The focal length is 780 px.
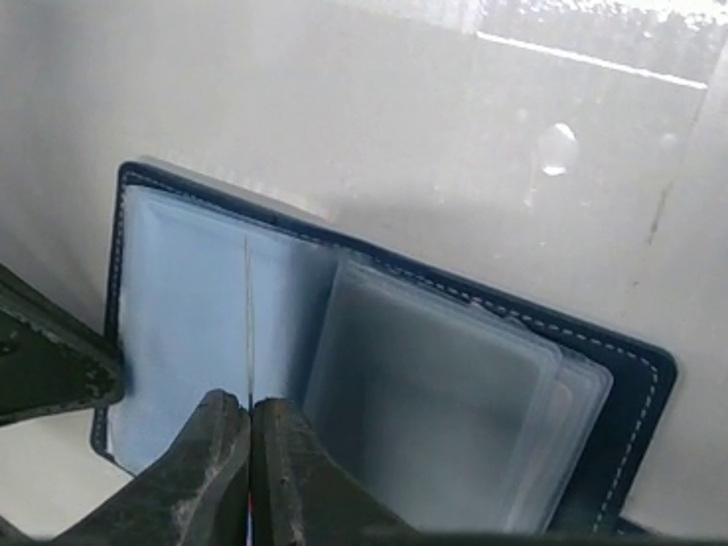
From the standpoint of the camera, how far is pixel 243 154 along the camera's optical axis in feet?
0.694

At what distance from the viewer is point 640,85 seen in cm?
16.6

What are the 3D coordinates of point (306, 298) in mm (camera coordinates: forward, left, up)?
(200, 15, -7)

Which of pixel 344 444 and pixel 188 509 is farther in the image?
pixel 344 444

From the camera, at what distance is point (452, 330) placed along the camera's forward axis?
0.176 meters

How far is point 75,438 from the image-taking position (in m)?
0.262

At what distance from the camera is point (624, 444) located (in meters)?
0.175

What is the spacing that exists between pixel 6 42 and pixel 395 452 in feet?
0.606

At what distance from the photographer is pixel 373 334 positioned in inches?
7.34

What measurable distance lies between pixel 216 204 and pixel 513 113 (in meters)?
0.084

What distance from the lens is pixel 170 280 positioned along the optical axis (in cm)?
21.9

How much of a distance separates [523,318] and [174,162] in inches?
4.30

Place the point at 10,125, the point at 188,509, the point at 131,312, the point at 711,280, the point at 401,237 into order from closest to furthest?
1. the point at 188,509
2. the point at 711,280
3. the point at 401,237
4. the point at 131,312
5. the point at 10,125

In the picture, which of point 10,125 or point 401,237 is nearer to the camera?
point 401,237

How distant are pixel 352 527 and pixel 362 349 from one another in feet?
0.358

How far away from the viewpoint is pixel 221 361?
214 mm

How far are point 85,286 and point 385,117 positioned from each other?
120mm

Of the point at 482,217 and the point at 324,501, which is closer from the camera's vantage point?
the point at 324,501

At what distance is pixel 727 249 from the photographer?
163mm

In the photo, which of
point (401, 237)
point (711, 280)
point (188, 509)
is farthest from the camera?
point (401, 237)

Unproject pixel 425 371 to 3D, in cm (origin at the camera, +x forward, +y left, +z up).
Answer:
(18.1, -1.4, -2.3)

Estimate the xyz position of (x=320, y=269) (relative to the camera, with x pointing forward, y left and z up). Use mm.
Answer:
(197, 11, 1)

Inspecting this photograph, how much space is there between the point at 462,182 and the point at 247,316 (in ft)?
0.221
